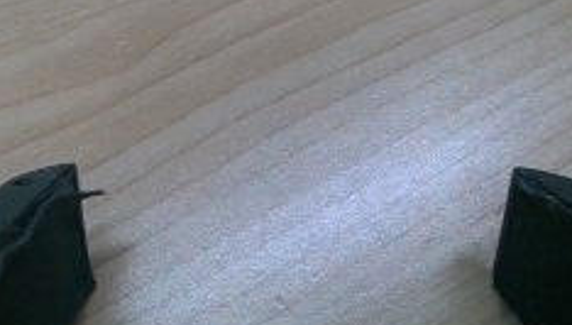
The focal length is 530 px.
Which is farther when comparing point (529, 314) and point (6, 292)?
point (529, 314)

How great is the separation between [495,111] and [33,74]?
0.11m

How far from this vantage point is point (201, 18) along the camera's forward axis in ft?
0.44

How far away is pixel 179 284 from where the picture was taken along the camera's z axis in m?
0.10

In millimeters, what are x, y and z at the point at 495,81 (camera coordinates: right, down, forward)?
(49, -19, 130)

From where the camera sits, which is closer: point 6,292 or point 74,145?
point 6,292

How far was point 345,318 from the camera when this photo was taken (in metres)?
0.10

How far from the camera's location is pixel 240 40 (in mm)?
131

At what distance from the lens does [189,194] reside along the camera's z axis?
0.11 m

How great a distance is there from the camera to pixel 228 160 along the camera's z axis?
0.12 meters

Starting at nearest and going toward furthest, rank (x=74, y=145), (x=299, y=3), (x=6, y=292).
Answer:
(x=6, y=292)
(x=74, y=145)
(x=299, y=3)

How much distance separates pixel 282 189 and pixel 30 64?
67 mm

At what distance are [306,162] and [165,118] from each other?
1.31 inches

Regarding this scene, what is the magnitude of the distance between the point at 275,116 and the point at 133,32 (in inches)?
1.64

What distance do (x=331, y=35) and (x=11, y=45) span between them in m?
0.08

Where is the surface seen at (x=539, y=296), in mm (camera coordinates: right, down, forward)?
(39, 21, 83)

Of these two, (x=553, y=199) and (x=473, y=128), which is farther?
(x=473, y=128)

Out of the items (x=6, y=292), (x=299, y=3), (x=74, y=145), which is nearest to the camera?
(x=6, y=292)

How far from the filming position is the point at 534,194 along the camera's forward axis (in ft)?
0.27

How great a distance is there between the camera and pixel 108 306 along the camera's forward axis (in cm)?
9.8

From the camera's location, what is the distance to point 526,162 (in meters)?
0.12

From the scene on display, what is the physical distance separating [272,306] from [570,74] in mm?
92

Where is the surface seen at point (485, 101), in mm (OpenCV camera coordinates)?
(46, -14, 127)
